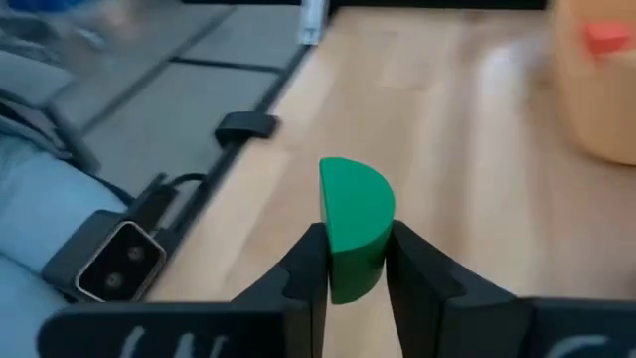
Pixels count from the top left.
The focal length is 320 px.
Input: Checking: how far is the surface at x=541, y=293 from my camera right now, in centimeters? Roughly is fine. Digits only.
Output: 17
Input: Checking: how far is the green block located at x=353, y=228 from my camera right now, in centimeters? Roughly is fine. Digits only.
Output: 9
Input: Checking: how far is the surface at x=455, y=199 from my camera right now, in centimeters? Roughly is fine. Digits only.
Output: 22
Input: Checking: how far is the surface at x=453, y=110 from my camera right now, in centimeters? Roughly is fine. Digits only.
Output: 28
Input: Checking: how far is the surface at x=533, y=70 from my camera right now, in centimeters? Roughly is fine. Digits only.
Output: 30
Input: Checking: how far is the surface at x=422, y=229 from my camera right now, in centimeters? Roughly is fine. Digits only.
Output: 21
